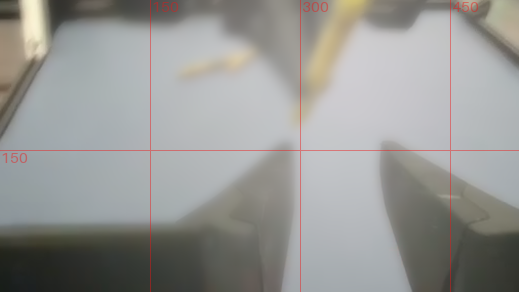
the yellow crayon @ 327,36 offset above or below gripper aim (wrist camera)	3.8 cm up.
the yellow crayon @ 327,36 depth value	11.7 cm.
